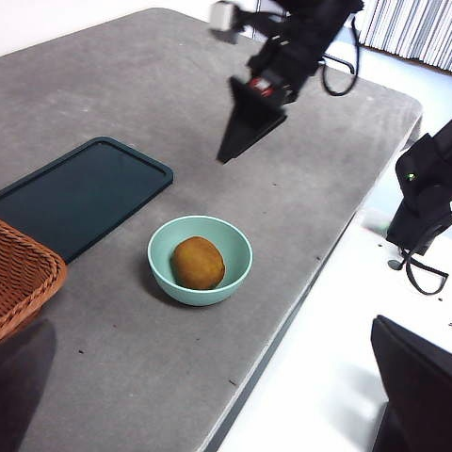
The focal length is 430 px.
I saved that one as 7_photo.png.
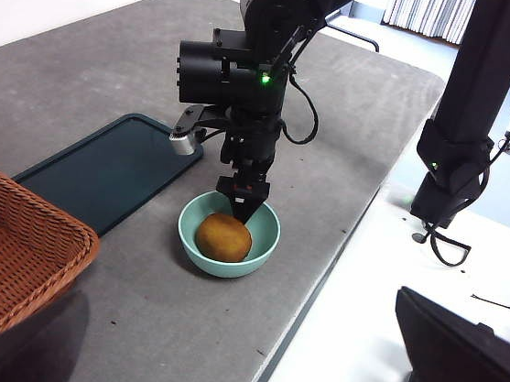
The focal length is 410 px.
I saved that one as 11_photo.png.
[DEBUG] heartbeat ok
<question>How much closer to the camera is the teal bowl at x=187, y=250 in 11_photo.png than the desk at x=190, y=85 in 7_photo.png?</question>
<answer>42.7 cm</answer>
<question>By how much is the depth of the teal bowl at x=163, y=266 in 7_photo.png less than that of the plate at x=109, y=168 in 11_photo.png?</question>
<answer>9.9 cm</answer>
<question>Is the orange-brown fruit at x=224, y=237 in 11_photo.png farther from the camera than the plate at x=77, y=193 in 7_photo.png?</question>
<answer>Nope</answer>
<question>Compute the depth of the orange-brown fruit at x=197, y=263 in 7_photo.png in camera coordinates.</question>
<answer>Roughly 48.9 cm</answer>
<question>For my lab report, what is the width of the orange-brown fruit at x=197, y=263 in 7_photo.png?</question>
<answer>Roughly 6.2 cm</answer>
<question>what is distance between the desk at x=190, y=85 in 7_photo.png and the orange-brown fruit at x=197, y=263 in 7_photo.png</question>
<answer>Roughly 53.4 cm</answer>
